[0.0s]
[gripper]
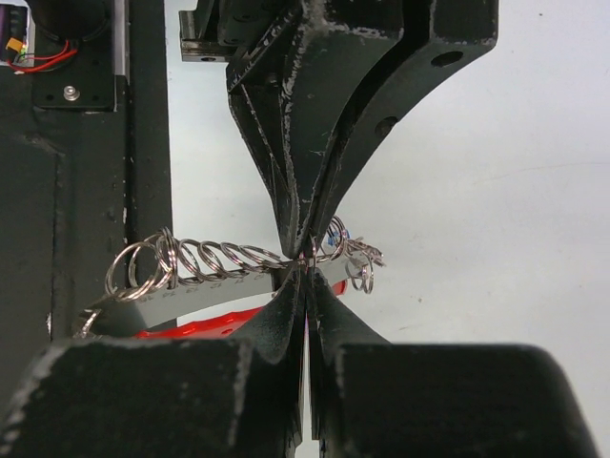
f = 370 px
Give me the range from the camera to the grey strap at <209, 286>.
~0.179m
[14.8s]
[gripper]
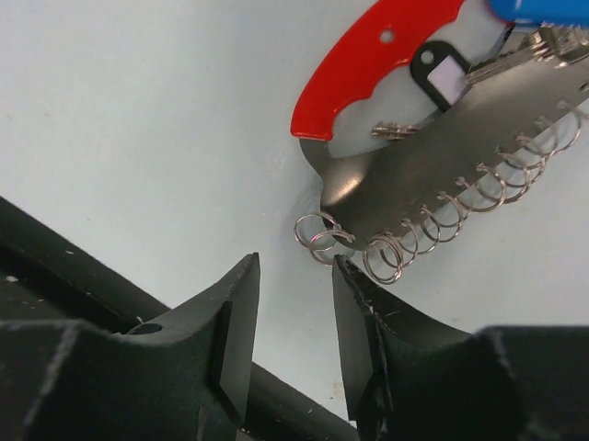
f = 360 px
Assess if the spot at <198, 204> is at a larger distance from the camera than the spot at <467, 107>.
Yep
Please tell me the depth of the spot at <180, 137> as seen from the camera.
~0.191m
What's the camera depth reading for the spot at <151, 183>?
~0.198m
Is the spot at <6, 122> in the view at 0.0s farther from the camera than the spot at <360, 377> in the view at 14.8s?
Yep
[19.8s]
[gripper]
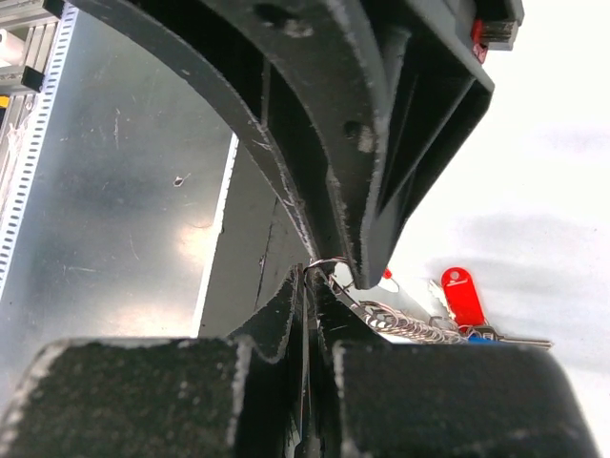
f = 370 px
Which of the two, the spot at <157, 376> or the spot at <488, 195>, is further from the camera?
The spot at <488, 195>
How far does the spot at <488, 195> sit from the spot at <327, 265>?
~0.196m
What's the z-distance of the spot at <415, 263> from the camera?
~0.301m
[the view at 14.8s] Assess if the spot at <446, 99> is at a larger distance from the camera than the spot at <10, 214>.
Nope
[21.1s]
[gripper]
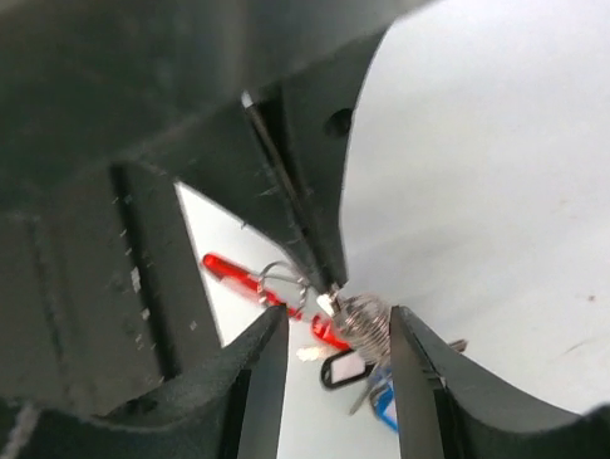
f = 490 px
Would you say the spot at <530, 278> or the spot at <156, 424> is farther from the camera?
The spot at <530, 278>
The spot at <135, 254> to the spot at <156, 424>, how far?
~0.301m
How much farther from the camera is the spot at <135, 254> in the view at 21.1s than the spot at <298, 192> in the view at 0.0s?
0.202m
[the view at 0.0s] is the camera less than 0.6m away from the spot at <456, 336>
Yep
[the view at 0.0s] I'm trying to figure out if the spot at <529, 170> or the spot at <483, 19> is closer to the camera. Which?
The spot at <483, 19>
